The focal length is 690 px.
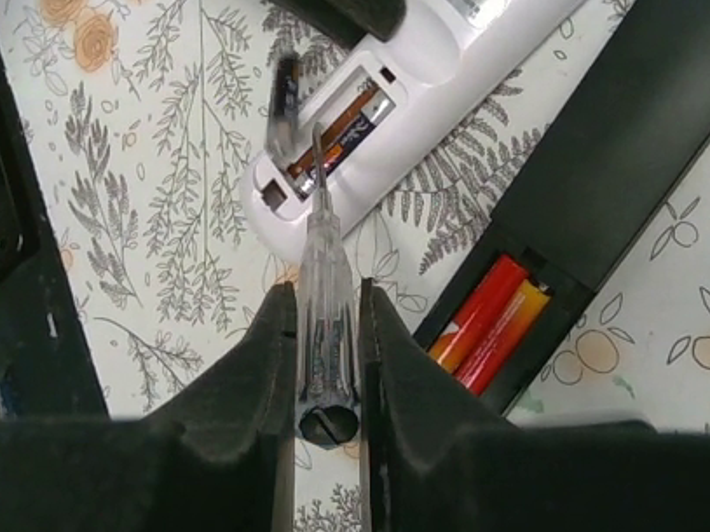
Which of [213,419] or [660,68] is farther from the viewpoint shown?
[660,68]

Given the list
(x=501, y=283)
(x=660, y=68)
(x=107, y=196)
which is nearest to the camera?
(x=660, y=68)

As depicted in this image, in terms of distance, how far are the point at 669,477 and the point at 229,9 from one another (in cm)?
27.5

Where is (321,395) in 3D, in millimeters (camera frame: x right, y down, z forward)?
(-5, 21, 115)

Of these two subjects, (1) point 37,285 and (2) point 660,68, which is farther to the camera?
(1) point 37,285

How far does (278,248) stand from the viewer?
243 millimetres

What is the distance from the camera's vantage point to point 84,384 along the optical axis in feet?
1.018

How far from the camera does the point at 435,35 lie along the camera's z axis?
0.208m

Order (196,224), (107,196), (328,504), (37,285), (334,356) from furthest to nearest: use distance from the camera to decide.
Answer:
(37,285), (107,196), (196,224), (328,504), (334,356)

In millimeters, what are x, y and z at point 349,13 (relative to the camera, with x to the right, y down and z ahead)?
(-2, -79, 208)

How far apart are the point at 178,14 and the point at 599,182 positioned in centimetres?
19.4

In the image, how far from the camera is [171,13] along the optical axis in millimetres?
290

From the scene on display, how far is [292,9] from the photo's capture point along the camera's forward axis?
23.0 cm

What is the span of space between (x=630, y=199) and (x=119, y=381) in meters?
0.219

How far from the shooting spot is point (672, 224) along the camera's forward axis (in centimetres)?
19.3

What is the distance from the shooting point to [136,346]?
29.3cm

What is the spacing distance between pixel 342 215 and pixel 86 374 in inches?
6.13

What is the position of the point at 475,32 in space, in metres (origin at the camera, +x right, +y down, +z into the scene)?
(0.036, -0.071, 0.204)

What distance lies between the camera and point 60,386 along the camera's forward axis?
31.9 cm

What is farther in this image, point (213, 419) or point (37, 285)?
point (37, 285)

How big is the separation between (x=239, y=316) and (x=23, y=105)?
0.175m

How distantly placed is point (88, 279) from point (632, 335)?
0.229 m

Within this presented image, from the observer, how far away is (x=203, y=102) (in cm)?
27.9
